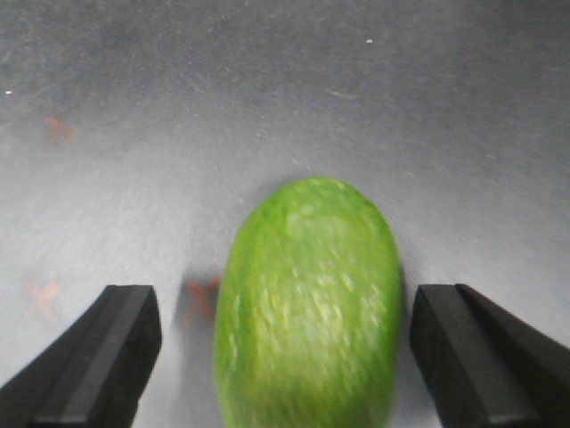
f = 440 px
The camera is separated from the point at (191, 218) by 14.7 centimetres.
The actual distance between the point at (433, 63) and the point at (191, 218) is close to 10.0 centimetres.
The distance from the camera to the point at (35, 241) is 14.7 centimetres.
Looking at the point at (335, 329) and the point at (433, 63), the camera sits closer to the point at (335, 329).
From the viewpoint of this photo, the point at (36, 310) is 14.3 centimetres away.
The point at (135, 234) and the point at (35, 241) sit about 3.3 centimetres from each other.
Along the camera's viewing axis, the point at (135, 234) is 14.7 centimetres out.
